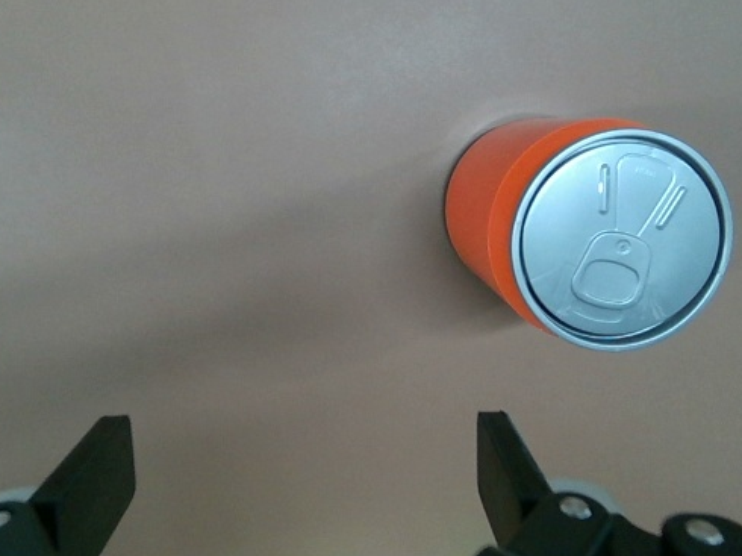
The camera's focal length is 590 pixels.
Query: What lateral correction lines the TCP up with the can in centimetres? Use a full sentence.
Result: The sideways correction needed to align the end effector with the can is 19.5 centimeters right.
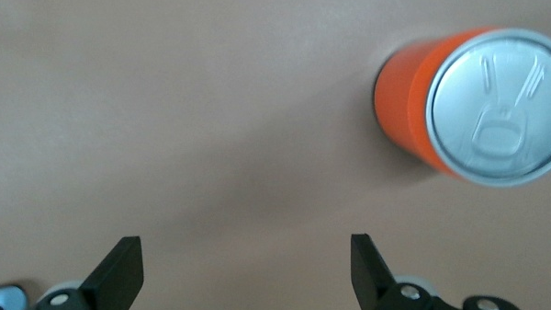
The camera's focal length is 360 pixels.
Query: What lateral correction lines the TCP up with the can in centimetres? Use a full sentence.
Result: The sideways correction needed to align the end effector with the can is 22.5 centimeters right.
